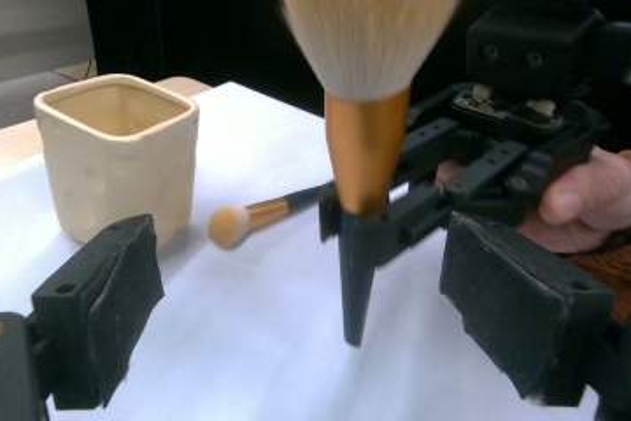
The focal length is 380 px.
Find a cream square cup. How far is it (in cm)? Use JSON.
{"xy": [116, 123], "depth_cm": 29.5}
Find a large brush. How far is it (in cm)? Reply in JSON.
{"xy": [365, 39], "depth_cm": 10.5}
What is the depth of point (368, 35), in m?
0.104
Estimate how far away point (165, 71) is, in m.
1.445
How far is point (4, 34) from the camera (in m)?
1.315
